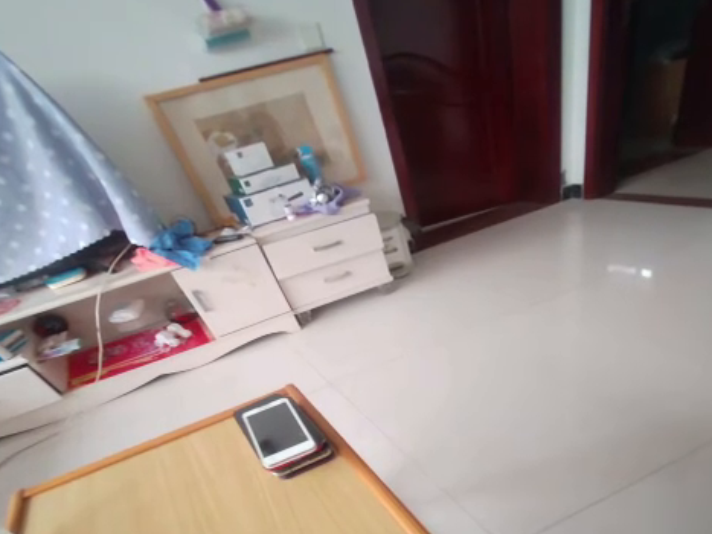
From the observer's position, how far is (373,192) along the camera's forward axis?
2.292 metres

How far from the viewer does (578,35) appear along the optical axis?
252.7 cm

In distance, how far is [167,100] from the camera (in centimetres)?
193.6

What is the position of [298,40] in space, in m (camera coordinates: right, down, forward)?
(-0.213, -1.052, 2.146)

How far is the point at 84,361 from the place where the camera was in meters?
1.853

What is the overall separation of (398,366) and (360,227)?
2.287ft

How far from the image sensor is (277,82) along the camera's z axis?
2.102m

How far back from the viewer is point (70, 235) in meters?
1.679

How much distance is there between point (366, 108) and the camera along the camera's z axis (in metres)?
2.203

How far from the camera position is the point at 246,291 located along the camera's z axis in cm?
179.2

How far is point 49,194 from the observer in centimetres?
164.7

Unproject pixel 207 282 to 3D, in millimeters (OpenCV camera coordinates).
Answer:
(-514, 81, 1720)

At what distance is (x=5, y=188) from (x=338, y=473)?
163.3cm

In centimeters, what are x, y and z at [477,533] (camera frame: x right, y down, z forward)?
(23.5, 66.0, 78.6)

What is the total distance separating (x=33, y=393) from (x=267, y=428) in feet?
4.866
